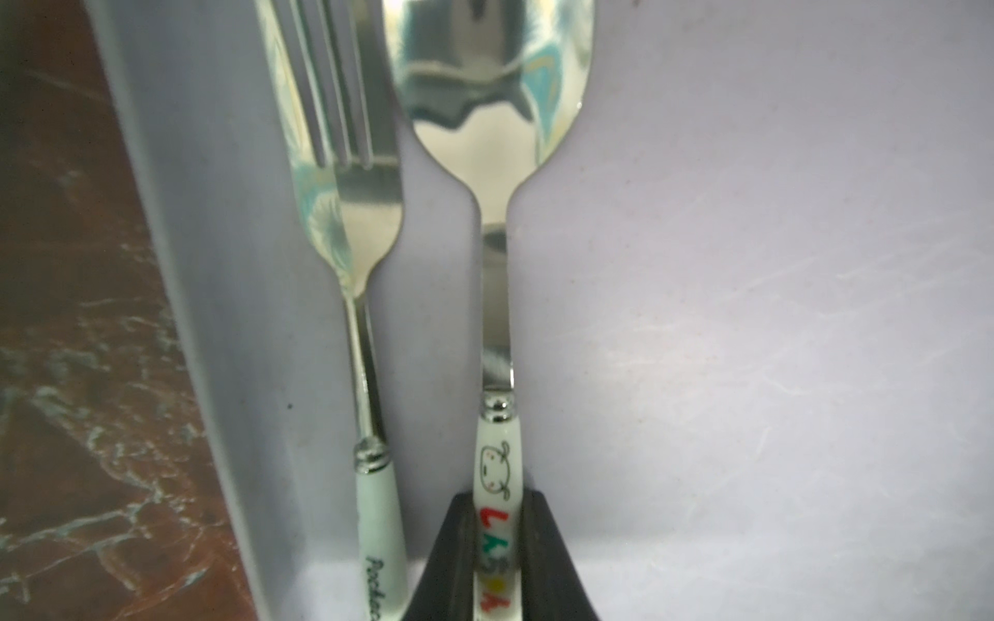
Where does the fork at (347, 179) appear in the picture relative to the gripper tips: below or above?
Above.

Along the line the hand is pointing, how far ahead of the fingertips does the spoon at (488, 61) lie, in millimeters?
19mm.

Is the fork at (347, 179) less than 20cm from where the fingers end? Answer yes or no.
Yes.

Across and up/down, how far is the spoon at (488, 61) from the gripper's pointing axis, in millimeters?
Left by 2mm, up by 98mm.

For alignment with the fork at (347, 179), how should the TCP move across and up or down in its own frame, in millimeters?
Left by 32mm, up by 77mm.

